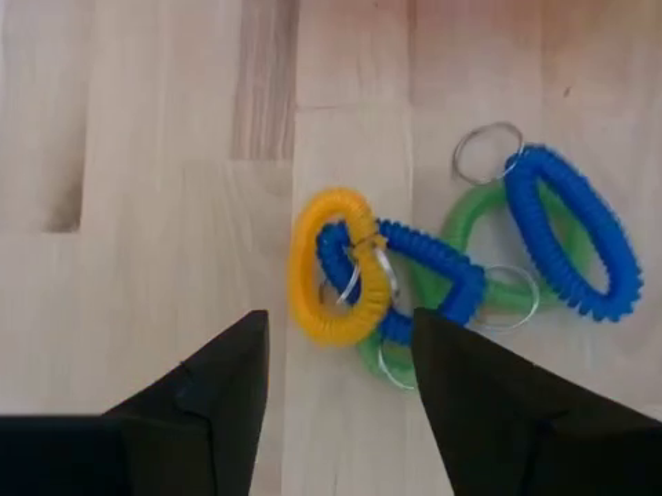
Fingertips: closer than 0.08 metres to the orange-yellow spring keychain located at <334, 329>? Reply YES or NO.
YES.
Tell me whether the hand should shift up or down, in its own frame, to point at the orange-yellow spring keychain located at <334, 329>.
Down.
